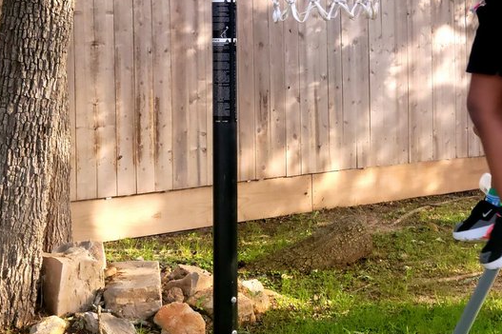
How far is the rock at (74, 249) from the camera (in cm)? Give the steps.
Edge pixels: (53, 249), (105, 266)
Real size ≈ 33.8 cm
Size in pixels = √((105 − 53)² + (266 − 249)²) = 55 px
Focal length ≈ 940 px
Depth = focal length × real size ÷ size in pixels = 940 × 33.8 ÷ 55 = 577.7 cm
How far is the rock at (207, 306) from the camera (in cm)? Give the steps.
Edge pixels: (190, 299), (256, 318)
Real size ≈ 41.0 cm
Size in pixels = √((256 − 190)² + (318 − 299)²) = 69 px
Depth = focal length × real size ÷ size in pixels = 940 × 41.0 ÷ 69 = 558.6 cm
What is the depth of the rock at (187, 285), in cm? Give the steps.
Edge pixels: (162, 282), (213, 282)
Real size ≈ 31.2 cm
Size in pixels = 213 − 162 = 51 px
Depth = focal length × real size ÷ size in pixels = 940 × 31.2 ÷ 51 = 575.1 cm
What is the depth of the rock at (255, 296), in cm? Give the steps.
Edge pixels: (240, 279), (265, 313)
Real size ≈ 26.0 cm
Size in pixels = √((265 − 240)² + (313 − 279)²) = 42 px
Depth = focal length × real size ÷ size in pixels = 940 × 26.0 ÷ 42 = 581.9 cm
